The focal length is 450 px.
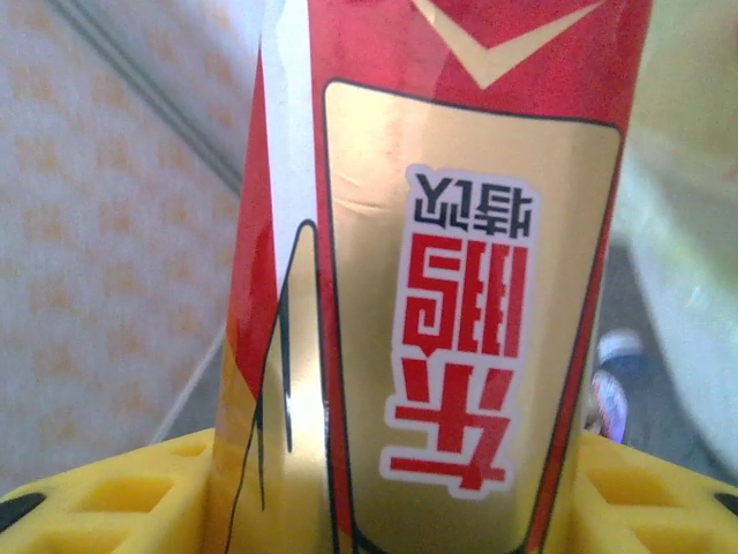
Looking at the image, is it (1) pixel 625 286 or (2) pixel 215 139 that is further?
(2) pixel 215 139

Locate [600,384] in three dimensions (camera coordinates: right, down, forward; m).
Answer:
(0.172, 0.085, 0.340)

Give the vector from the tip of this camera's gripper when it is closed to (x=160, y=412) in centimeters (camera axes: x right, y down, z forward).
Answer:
(-35.3, 19.6, 64.8)

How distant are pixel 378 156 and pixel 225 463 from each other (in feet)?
0.153

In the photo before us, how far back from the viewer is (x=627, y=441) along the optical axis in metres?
0.304

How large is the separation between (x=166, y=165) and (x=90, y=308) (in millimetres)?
254

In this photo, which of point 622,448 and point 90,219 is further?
point 90,219

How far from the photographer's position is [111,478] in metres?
0.069

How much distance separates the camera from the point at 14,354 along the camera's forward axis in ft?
1.942

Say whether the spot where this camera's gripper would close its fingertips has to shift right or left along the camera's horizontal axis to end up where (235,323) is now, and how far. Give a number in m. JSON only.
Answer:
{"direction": "left", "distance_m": 0.019}

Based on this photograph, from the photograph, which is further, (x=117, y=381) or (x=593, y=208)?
(x=117, y=381)

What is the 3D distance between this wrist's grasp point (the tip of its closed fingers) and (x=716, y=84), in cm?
28.8

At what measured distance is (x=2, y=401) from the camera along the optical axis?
583 mm

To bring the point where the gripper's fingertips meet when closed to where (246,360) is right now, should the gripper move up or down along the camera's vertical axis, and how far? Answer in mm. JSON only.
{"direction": "up", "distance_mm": 24}

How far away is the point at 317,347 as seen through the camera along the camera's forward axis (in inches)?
2.19

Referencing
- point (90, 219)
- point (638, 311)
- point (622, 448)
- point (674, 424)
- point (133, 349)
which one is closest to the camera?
point (622, 448)

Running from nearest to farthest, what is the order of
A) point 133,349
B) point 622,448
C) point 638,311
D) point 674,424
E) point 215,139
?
point 622,448 < point 674,424 < point 638,311 < point 133,349 < point 215,139

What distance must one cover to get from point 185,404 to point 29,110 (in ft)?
1.497

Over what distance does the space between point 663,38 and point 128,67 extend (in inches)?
27.72

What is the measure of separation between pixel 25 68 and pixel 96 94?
3.26 inches

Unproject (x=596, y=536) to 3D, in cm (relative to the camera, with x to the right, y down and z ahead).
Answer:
(2.8, 3.4, 5.7)

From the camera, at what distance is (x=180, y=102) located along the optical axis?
719 mm

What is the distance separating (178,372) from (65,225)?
0.290m

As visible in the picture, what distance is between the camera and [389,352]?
54 millimetres

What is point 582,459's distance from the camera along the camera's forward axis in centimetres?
7.3

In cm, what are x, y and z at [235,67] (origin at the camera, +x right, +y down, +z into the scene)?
(-18.9, -28.1, 61.3)

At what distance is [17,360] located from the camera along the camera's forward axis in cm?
59.4
